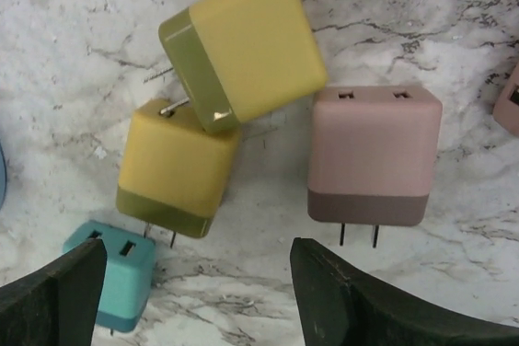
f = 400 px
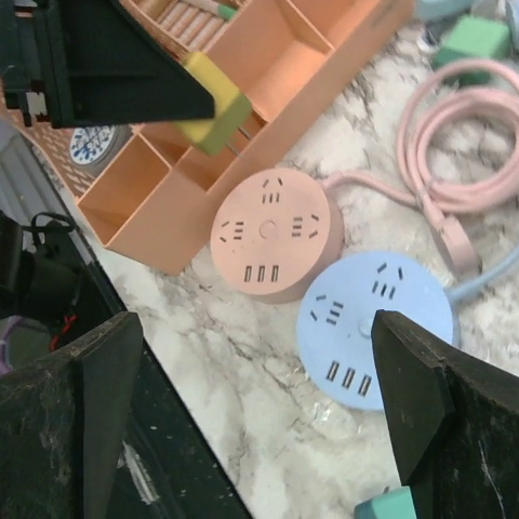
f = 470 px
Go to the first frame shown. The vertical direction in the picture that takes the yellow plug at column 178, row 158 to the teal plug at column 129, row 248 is down.
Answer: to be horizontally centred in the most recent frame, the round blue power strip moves left.
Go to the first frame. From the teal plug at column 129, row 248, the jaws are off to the right as seen in the photo.
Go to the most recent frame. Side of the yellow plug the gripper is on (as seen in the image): right
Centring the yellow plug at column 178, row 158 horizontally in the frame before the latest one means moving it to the right.
